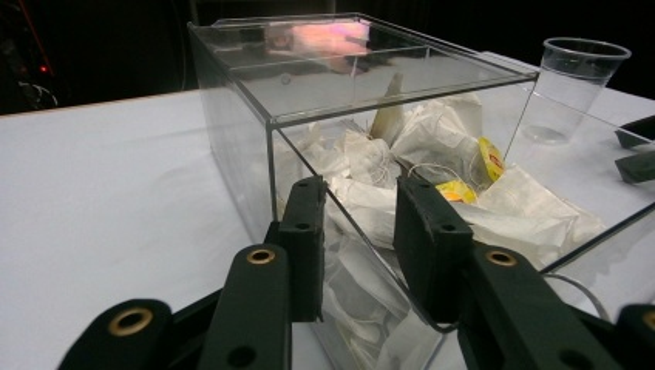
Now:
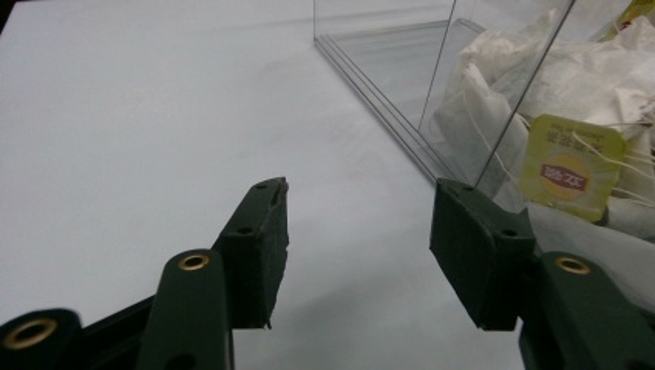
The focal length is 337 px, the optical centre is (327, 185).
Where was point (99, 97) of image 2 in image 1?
[5, 212]
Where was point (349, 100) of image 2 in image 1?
[225, 203]
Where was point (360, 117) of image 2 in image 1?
[229, 219]
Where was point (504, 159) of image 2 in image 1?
hidden
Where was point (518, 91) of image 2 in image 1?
hidden
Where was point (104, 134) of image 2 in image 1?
out of view
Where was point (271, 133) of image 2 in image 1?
[148, 237]
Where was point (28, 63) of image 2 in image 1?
out of view
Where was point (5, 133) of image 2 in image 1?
out of view
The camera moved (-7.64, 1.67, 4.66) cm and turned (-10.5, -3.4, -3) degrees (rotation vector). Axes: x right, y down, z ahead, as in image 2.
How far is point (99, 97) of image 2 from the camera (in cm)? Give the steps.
Match in image 1: (5, 212)
Lens distortion: small
With the camera's turn undone = (5, 212) rotated by (10.5, 3.4, 3) degrees = (40, 135)
Parallax in x = 40 - 99 = -59 px
Pixels from centre = 40 - 327 = -287 px
Depth = (focal length × move right - pixels from centre × move ahead) / parallax = (337 × (-7.64) - (-287) × 4.66) / (-59) = (-2574.68 - (-1337.42)) / (-59) = -1237.26 / (-59) = 21.0 cm
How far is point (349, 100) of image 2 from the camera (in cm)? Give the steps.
Match in image 1: (225, 203)
Lens distortion: small
With the camera's turn undone = (225, 203) rotated by (10.5, 3.4, 3) degrees = (247, 136)
Parallax in x = 247 - 349 = -102 px
Pixels from centre = 247 - 327 = -80 px
Depth = (focal length × move right - pixels from centre × move ahead) / parallax = (337 × (-7.64) - (-80) × 4.66) / (-102) = (-2574.68 - (-372.8)) / (-102) = -2201.88 / (-102) = 21.6 cm
